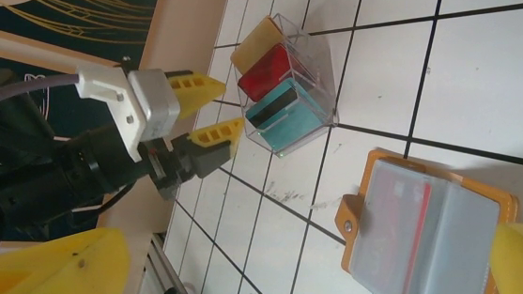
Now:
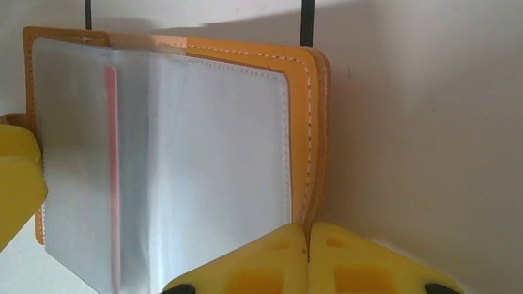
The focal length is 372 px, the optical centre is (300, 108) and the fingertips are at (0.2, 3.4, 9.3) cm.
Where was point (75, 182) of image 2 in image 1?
[386, 240]
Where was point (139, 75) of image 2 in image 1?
[440, 191]
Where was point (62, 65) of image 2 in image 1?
[395, 177]
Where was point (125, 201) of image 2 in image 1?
[419, 255]
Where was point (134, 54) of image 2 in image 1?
[440, 180]
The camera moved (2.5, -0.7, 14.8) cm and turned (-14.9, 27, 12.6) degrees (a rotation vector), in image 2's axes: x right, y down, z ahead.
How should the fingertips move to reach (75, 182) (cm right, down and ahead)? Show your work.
Match in image 1: (386, 240)
Lens distortion: small
Without the rotation = (386, 240) rotated by (14.9, -27, -12.6) degrees = (223, 135)
Disparity in x = 223 − 75 = 148 px
Pixels from centre = 223 − 300 = -77 px
Depth = (focal length × move right − pixels from centre × move ahead) ÷ disparity = (372 × 2.5 − (-77) × 14.8) ÷ 148 = (930 − (-1139.6)) ÷ 148 = 2069.6 ÷ 148 = 14.0 cm
Right of the camera = (x − centre x) × depth ÷ focal length = (75 − 300) × 14.0 ÷ 372 = -8.5 cm
Down from the camera = (y − centre y) × depth ÷ focal length = (182 − 108) × 14.0 ÷ 372 = 2.8 cm
From the fingertips = (right, down, depth) − fingertips = (-8.5, 2.8, 14.0) − (0.2, 3.4, 9.3) = (-8.7, -0.6, 4.7) cm
Would closing now pinch that exact spot? no
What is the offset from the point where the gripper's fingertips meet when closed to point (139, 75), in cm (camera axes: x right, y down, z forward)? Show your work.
Match in image 1: (440, 191)
Lens distortion: small
Without the rotation = (440, 191) rotated by (14.9, -27, -12.6) degrees = (261, 79)
Disparity in x = 261 − 139 = 122 px
Pixels from centre = 261 − 300 = -39 px
Depth = (focal length × move right − pixels from centre × move ahead) ÷ disparity = (372 × 2.5 − (-39) × 14.8) ÷ 122 = (930 − (-577.2)) ÷ 122 = 1507.2 ÷ 122 = 12.4 cm
Right of the camera = (x − centre x) × depth ÷ focal length = (139 − 300) × 12.4 ÷ 372 = -5.4 cm
Down from the camera = (y − centre y) × depth ÷ focal length = (75 − 108) × 12.4 ÷ 372 = -1.1 cm
From the fingertips = (right, down, depth) − fingertips = (-5.4, -1.1, 12.4) − (0.2, 3.4, 9.3) = (-5.6, -4.5, 3.1) cm
Would closing now pinch that exact spot? no
